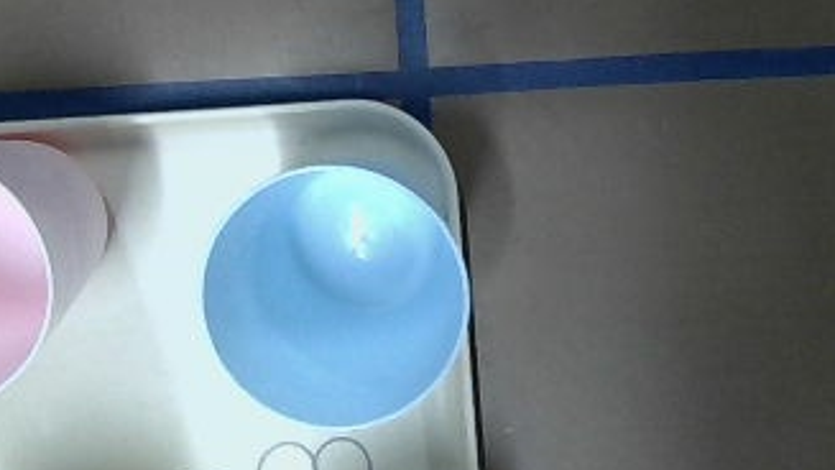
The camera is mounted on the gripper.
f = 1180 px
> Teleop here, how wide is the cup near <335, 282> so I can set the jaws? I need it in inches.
3.1
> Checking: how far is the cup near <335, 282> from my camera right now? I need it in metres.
0.416
